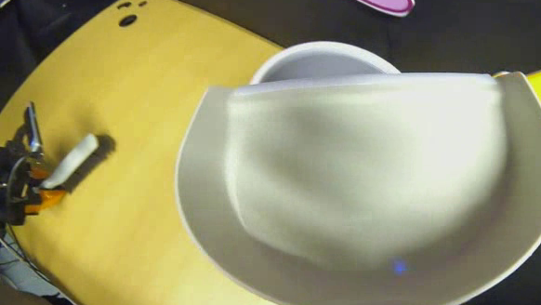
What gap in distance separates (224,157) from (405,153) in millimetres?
117

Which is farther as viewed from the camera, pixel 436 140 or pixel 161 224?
pixel 161 224

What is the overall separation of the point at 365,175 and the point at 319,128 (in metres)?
0.044

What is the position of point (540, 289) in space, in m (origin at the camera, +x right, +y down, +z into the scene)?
(0.567, 0.360, 0.386)

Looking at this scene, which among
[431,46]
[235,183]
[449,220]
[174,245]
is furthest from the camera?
[174,245]

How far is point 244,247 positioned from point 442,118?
0.148 metres

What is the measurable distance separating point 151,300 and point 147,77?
0.502 meters

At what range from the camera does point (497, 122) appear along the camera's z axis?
144 millimetres

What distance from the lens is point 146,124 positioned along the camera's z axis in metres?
0.575

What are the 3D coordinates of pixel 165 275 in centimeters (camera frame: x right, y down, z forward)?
(-20.8, 23.8, 47.6)

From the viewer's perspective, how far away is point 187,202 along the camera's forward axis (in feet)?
0.540

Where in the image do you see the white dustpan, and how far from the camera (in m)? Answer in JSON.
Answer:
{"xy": [373, 188], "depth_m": 0.163}

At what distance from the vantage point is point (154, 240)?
498mm

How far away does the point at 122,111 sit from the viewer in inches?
22.90

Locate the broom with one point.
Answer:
[70,160]

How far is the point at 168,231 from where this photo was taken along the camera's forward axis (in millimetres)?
506

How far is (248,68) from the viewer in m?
0.643

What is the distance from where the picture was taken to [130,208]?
516 millimetres

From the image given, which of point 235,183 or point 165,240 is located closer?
point 235,183
